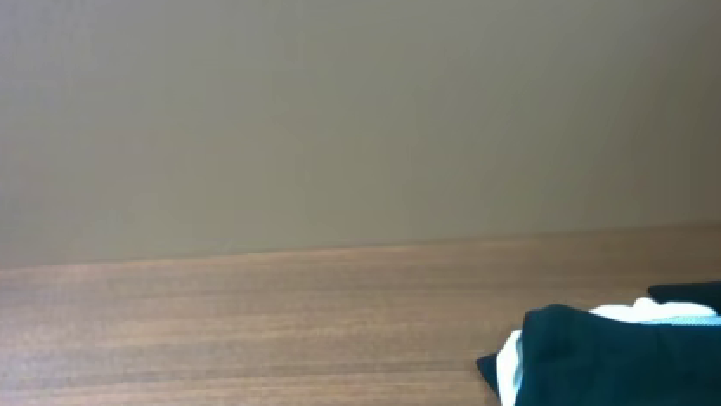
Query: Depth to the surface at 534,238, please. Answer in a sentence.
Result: By my estimate, the surface at 534,238 is 23.7 in from the camera.
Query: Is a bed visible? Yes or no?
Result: no
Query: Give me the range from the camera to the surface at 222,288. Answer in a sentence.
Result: The surface at 222,288 has a depth from the camera of 22.6 in.
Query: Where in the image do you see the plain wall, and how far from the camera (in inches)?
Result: 392,73, 21.8 in
